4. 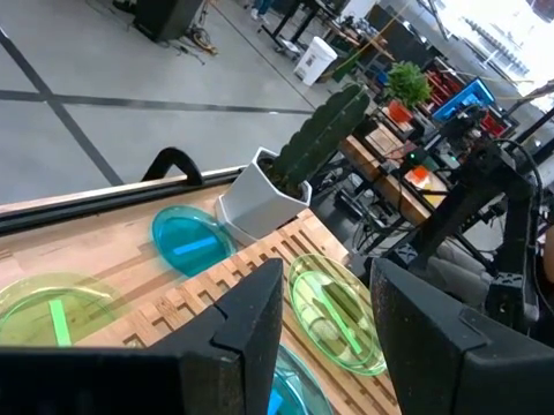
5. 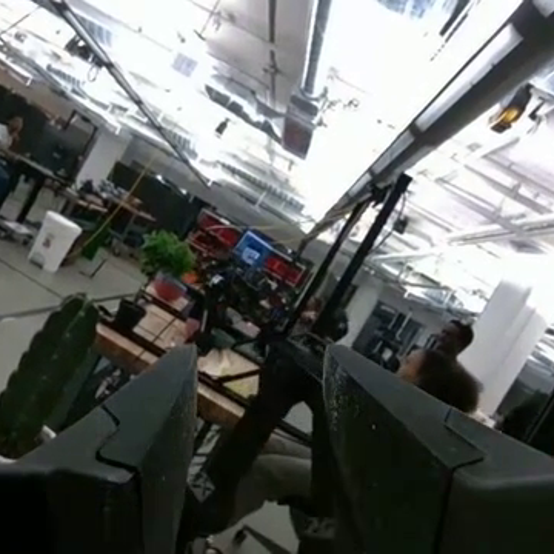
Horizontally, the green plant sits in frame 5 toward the left.
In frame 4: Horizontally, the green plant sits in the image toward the right.
